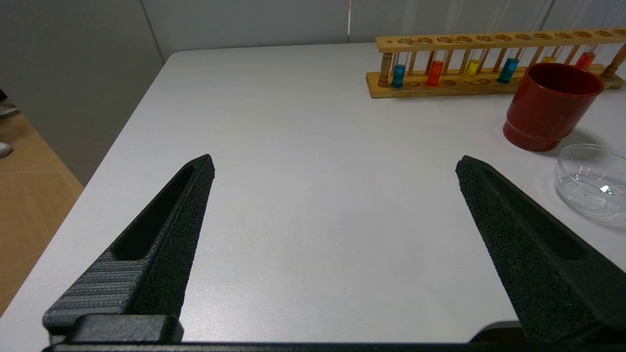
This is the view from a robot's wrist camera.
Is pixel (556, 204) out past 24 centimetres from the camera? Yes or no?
yes
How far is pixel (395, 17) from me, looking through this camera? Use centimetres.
65.0 centimetres
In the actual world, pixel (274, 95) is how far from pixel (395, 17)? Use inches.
13.1 inches
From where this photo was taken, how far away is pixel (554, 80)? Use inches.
16.2 inches
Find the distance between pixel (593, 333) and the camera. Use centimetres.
6.4 centimetres
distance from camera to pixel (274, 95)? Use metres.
0.520 metres
